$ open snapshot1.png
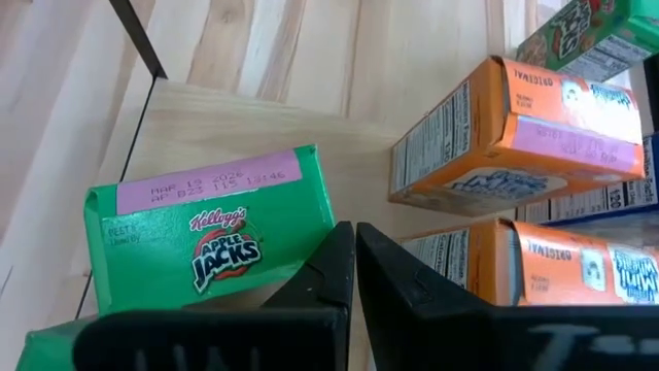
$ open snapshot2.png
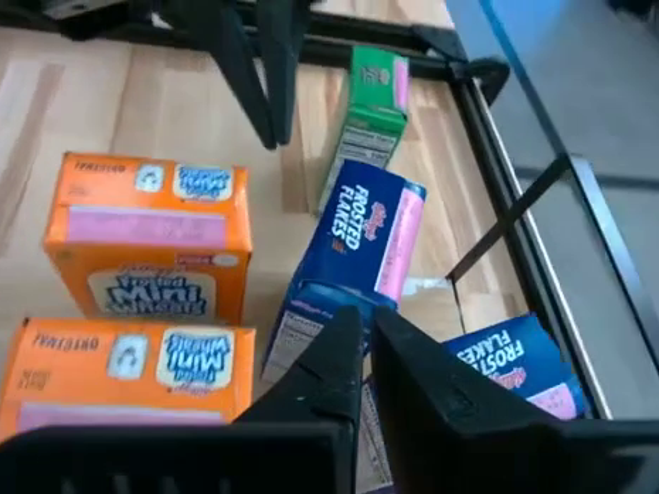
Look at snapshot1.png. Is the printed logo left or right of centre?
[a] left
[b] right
b
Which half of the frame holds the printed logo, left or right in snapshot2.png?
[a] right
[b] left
b
